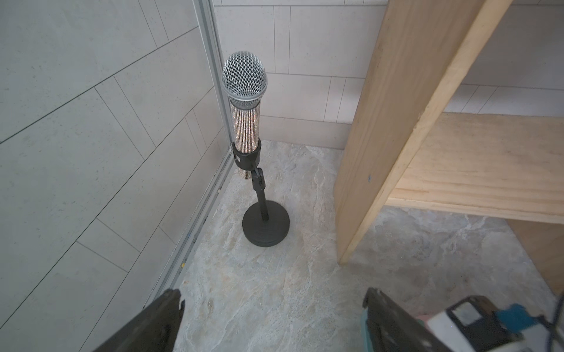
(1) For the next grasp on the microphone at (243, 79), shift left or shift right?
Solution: Left
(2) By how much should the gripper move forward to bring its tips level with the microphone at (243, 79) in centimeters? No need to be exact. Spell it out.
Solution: Eighteen centimetres
